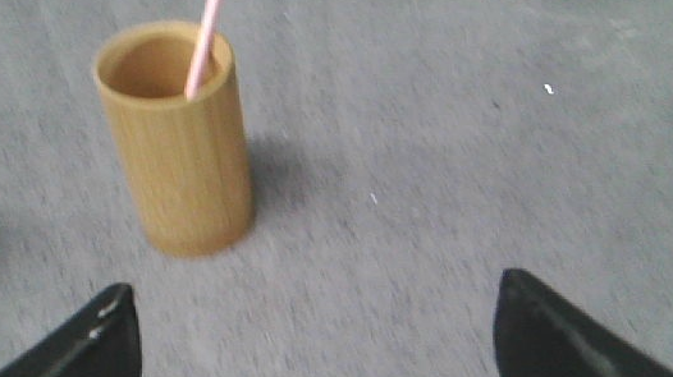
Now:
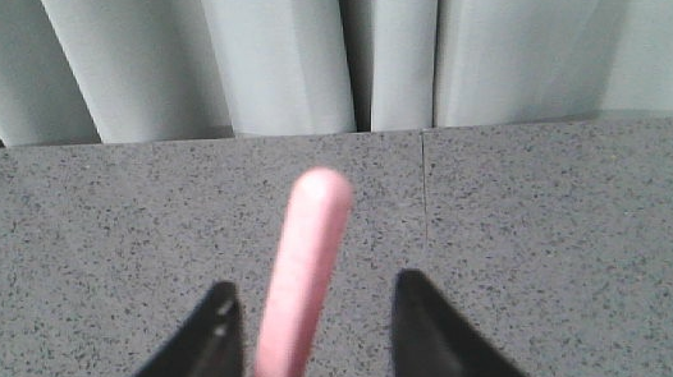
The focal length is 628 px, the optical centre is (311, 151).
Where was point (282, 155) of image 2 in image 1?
out of view
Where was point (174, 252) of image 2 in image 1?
hidden
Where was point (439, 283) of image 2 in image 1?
[312, 47]
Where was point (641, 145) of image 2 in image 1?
out of view
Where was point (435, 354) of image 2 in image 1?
on the gripper
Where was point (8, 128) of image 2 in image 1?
out of view
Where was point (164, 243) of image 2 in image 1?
hidden
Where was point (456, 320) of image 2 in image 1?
on the gripper
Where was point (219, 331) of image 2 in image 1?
on the gripper
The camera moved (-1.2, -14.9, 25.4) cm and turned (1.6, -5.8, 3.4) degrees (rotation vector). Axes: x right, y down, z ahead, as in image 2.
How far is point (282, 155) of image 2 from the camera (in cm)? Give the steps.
Match in image 1: out of view, so can't triangulate
Estimated depth ~ 41.9 cm
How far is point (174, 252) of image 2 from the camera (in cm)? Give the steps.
Match in image 1: hidden, so can't triangulate
Estimated depth ~ 36.7 cm
